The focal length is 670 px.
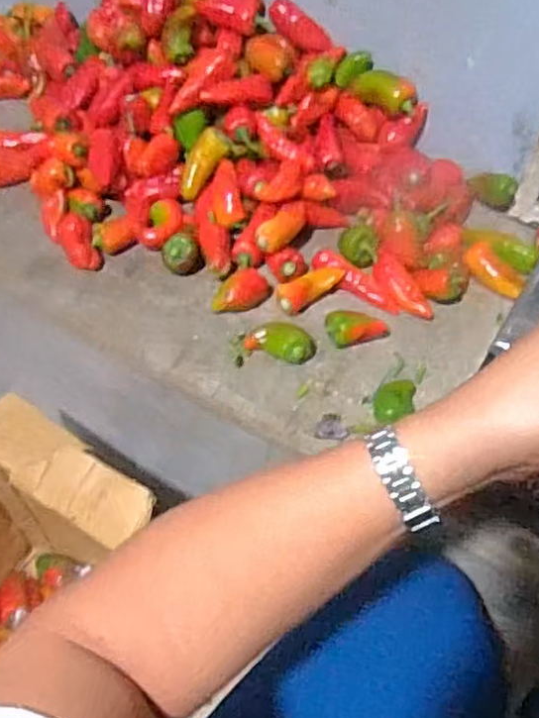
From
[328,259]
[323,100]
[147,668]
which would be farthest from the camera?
[323,100]

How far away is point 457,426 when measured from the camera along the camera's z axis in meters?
0.277

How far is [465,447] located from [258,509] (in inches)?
3.62

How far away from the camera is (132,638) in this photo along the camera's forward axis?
279 millimetres

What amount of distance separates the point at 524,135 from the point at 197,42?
418mm

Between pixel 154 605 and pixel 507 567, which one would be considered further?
pixel 507 567

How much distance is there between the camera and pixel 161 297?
0.725m

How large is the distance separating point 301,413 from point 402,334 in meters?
0.148

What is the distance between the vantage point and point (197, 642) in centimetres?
28.7

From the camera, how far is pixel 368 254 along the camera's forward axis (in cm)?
73.2

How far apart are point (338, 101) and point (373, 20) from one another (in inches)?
3.86

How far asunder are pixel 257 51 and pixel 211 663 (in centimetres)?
72.3

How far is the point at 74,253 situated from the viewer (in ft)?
2.393

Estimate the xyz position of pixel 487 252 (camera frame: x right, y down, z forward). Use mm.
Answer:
(240, -118, 731)

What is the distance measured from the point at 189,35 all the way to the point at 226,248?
30.7cm

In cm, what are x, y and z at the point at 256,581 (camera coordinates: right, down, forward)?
(-0.6, 9.5, 28.7)

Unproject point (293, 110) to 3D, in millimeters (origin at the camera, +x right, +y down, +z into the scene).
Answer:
(30, -306, 819)

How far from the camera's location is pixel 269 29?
0.829 m

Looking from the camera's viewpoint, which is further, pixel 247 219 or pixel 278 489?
pixel 247 219

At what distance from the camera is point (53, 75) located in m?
0.878

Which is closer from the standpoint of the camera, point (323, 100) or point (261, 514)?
point (261, 514)

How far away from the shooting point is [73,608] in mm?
291

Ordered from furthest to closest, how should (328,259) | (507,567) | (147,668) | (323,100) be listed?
(323,100), (328,259), (507,567), (147,668)
